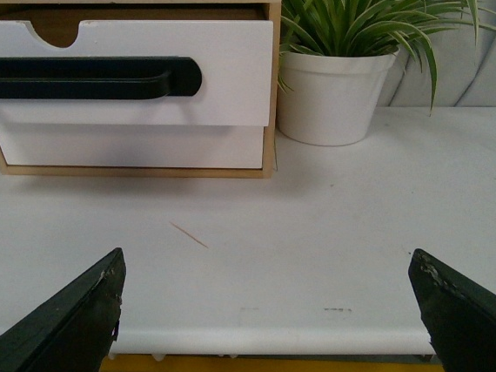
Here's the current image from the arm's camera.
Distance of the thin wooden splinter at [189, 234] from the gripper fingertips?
10.0in
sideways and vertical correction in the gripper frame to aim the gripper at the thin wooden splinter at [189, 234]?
left by 2.0in / down by 6.0in
